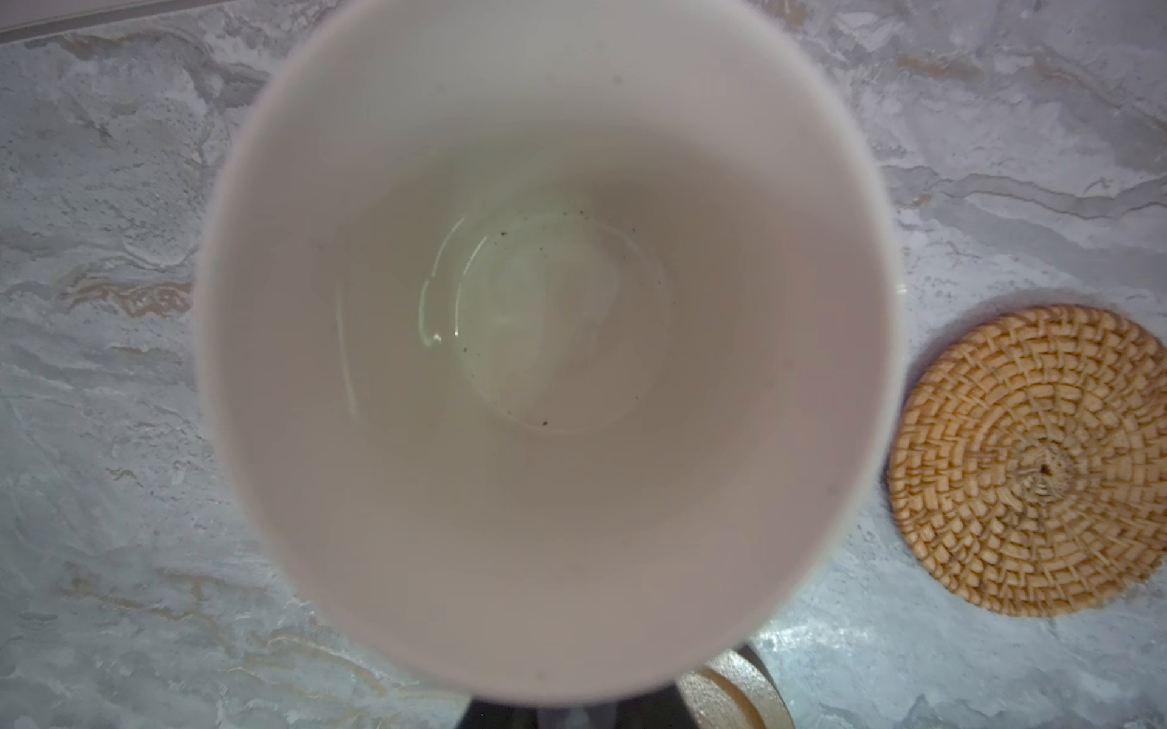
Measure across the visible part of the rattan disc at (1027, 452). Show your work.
Actual span ≈ 10.6 cm
Endpoints: (1027, 310), (1027, 615)
Span in pixels = 615 − 310 = 305 px
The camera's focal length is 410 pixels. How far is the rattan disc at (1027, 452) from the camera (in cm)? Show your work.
Distance from the camera = focal length × actual span ÷ span in pixels = 410 × 10.6 ÷ 305 = 14.2 cm
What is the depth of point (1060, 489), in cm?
14.9
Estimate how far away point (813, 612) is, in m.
0.161
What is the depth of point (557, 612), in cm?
7.2
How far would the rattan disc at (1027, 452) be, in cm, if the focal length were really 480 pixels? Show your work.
Distance from the camera = focal length × actual span ÷ span in pixels = 480 × 10.6 ÷ 305 = 16.7 cm
